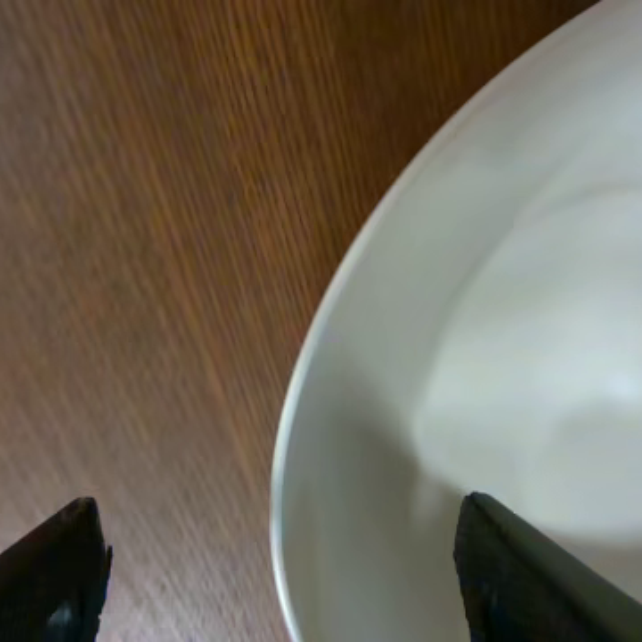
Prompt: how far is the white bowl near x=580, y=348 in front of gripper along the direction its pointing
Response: roughly 0.068 metres

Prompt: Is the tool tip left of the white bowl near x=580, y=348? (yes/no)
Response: yes

